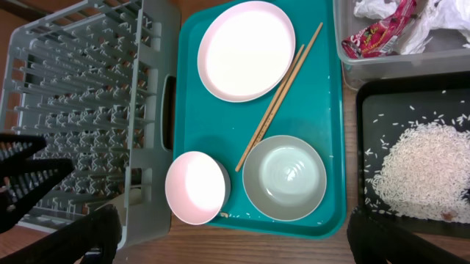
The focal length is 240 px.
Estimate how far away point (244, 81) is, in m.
0.43
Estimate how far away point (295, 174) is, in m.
0.37
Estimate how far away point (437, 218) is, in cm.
29.5
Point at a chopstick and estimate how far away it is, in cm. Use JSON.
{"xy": [276, 102], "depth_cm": 40.2}
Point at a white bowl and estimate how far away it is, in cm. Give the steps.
Location: (198, 179)
Edges: (176, 215), (214, 160)
Apparent size = sqrt((214 - 176)^2 + (215 - 160)^2) = 67 px
True size ≈ 11.4 cm
Depth = focal length * true size / apparent size = 240 * 11.4 / 67 = 40.8 cm
